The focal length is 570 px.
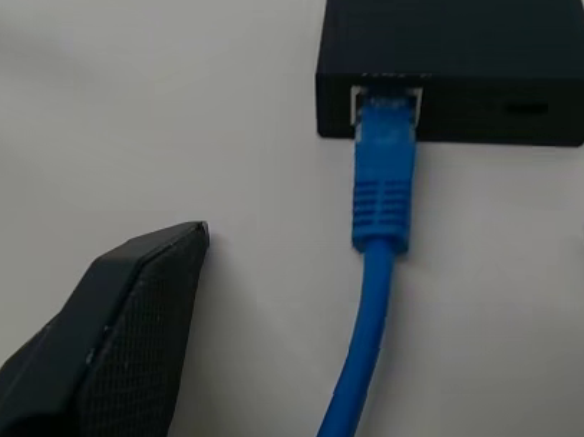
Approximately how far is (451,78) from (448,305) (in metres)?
0.045

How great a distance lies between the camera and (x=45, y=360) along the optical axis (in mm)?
64

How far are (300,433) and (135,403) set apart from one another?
3.1 cm

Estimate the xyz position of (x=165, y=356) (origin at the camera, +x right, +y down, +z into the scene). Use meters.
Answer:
(-0.017, 0.019, 0.081)

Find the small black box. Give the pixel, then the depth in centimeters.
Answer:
[461,42], 11.4 centimeters

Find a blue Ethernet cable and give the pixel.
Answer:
(385, 179)

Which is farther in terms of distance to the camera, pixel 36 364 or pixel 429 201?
pixel 429 201

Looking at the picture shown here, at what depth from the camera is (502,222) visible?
0.110 metres

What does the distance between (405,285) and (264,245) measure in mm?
28

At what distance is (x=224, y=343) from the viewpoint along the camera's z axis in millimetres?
102

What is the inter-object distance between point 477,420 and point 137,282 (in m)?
0.057

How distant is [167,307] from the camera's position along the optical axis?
81mm

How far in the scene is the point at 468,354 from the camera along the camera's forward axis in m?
0.097

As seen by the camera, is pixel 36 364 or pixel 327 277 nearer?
pixel 36 364

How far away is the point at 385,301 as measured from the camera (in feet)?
0.322

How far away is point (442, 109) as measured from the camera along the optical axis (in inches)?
4.55

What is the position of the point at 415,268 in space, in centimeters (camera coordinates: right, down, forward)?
(2.3, 0.9, 10.6)

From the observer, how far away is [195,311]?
0.106m
